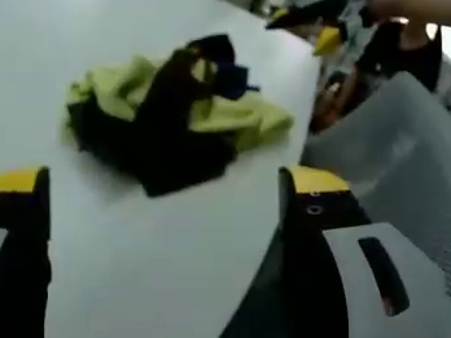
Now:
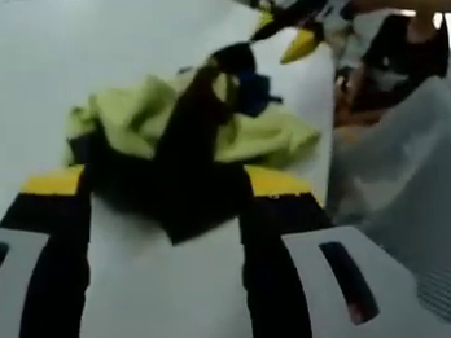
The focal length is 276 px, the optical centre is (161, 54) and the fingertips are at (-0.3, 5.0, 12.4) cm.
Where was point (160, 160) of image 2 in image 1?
[139, 123]
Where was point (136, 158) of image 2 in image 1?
[120, 120]
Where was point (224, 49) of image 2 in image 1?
[204, 39]
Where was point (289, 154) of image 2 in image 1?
[259, 133]
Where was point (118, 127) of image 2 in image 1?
[107, 94]
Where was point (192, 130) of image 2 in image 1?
[168, 101]
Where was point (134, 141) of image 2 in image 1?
[120, 106]
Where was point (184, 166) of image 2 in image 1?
[161, 131]
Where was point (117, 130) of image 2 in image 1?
[106, 96]
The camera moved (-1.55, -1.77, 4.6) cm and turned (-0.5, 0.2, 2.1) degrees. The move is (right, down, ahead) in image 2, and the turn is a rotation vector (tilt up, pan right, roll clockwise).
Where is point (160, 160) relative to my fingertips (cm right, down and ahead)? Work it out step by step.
Match in image 1: (139, 123)
Lens distortion: too large to triangulate
Depth ≈ 18.0 cm
Right of the camera ≈ -0.1 cm
Down from the camera ≈ 7.3 cm
From the fingertips = (right, down, depth) - fingertips = (-0.1, 7.3, 18.0) - (-0.3, 5.0, 12.4) = (0.2, 2.3, 5.6) cm
Between the fingers? no
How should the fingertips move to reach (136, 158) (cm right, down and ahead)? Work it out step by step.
Match in image 1: (120, 120)
Lens distortion: too large to triangulate
Depth ≈ 18.4 cm
Right of the camera ≈ -1.8 cm
Down from the camera ≈ 7.3 cm
From the fingertips = (right, down, depth) - fingertips = (-1.8, 7.3, 18.4) - (-0.3, 5.0, 12.4) = (-1.5, 2.3, 6.0) cm
Between the fingers? no
